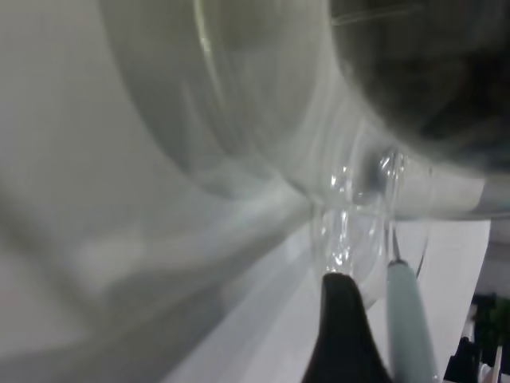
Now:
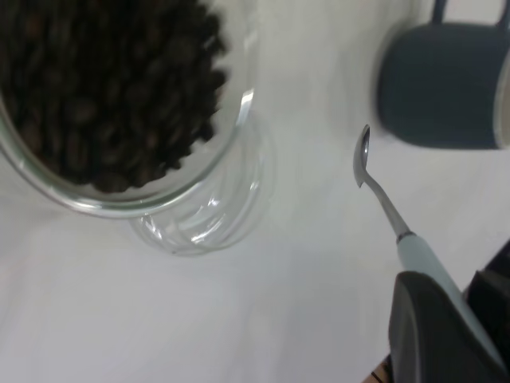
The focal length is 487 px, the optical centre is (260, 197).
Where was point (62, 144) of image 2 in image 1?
moved
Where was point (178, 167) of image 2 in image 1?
out of view
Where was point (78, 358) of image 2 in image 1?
out of view
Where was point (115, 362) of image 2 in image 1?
out of view
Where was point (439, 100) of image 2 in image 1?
out of view
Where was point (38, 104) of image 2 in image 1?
moved
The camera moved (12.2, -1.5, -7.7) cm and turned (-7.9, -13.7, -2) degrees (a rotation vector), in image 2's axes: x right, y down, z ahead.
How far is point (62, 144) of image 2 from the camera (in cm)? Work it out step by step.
Same point in image 1: it moved, so can't triangulate
Estimated depth ≈ 13.5 cm
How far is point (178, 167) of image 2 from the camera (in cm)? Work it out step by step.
Same point in image 1: out of view, so can't triangulate
Estimated depth ≈ 16.8 cm
